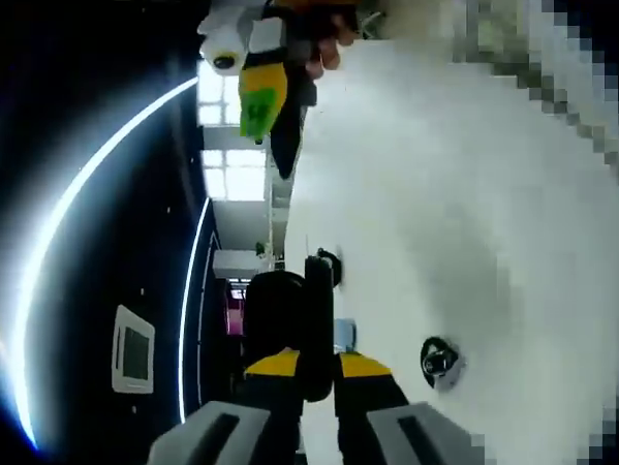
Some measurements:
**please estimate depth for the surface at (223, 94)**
approx. 11.9 feet

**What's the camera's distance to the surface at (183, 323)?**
approx. 11.4 feet

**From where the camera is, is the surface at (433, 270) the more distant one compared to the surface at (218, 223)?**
no

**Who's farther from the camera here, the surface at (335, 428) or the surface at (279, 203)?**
the surface at (279, 203)

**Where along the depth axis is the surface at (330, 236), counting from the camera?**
approx. 1.5 feet

